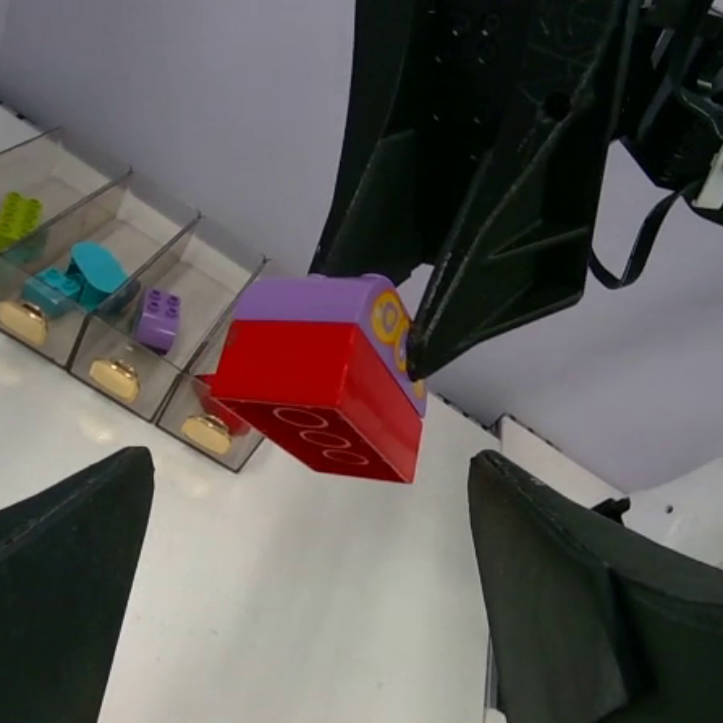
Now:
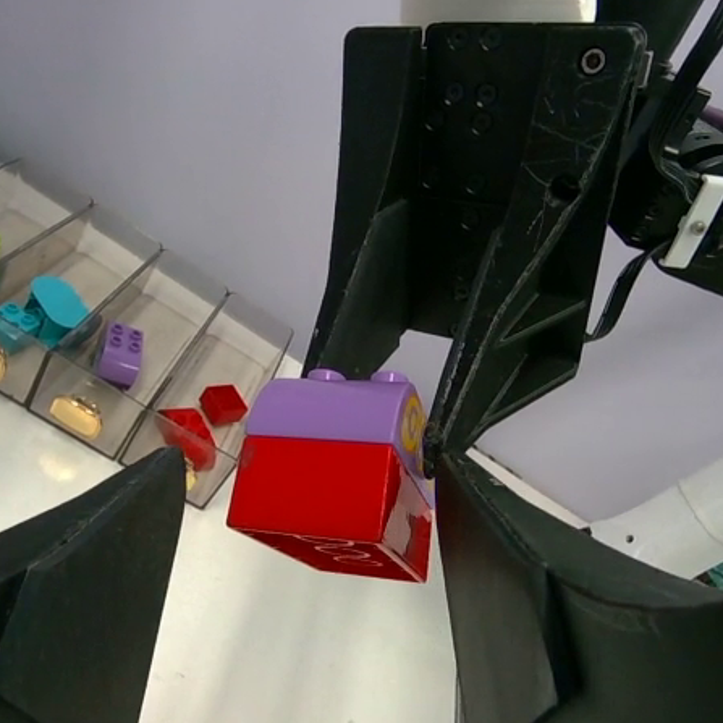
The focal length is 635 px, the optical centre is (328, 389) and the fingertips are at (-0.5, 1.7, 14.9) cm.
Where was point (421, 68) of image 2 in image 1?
[429, 2]
